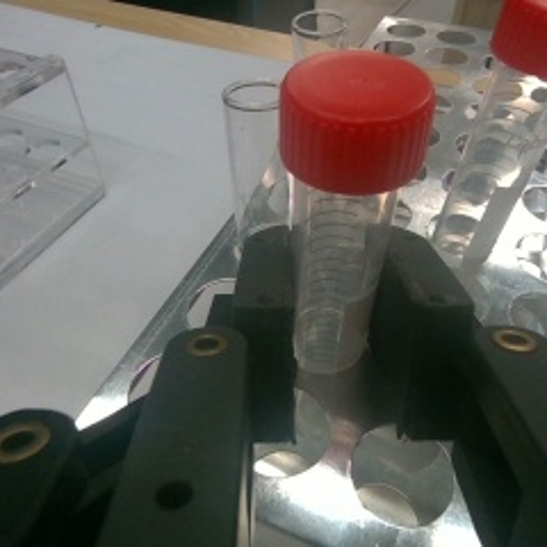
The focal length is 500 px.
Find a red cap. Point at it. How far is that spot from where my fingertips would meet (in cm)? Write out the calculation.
Where the fingertips would meet: pixel (335, 302), depth ~ 11.2 cm
Red cap: pixel (354, 94), depth ~ 5.7 cm
Ahead = object depth - fingertip depth = 5.7 - 11.2 = -5.5 cm
Right of the fingertips ~ -0.2 cm
Down from the fingertips ~ -2.7 cm
Straight-line distance = sqrt(ahead**2 + right**2 + down**2) = sqrt((-5.5)**2 + (-0.2)**2 + (-2.7)**2) = 6.1 cm
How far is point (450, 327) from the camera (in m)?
0.074
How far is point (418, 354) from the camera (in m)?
0.075
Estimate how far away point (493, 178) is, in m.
0.112
